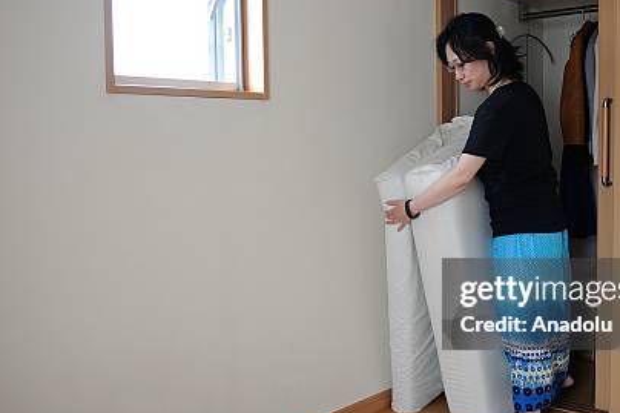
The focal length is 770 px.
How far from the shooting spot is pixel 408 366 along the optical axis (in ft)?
10.2

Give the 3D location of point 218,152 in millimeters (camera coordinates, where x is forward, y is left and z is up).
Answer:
(2544, 299, 177)

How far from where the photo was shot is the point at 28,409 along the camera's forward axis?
2104 mm

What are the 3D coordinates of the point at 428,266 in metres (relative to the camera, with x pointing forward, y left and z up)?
(2.93, -0.46, -0.23)

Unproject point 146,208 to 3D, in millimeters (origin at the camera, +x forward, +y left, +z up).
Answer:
(2344, 491, -4)

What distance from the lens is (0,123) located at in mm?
2008

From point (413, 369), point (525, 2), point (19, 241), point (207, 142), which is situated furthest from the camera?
point (525, 2)

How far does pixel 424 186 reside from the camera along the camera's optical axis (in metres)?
2.85

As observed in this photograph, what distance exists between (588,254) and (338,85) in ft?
5.43

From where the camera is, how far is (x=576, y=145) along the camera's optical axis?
3.39m

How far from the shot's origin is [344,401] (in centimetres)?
307

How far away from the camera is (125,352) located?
91.2 inches

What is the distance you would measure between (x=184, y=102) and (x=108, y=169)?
1.14 feet

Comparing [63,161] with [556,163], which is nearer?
[63,161]

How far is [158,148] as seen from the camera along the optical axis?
237 cm

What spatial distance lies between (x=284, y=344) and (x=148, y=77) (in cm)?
106

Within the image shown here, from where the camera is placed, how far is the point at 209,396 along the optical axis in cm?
255

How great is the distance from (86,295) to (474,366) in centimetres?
148

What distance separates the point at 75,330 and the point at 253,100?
0.96 meters

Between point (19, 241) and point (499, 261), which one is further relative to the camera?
point (499, 261)

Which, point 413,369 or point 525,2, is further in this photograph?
point 525,2

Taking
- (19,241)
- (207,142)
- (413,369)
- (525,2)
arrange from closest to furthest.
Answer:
(19,241) < (207,142) < (413,369) < (525,2)

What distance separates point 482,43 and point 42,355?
5.79ft
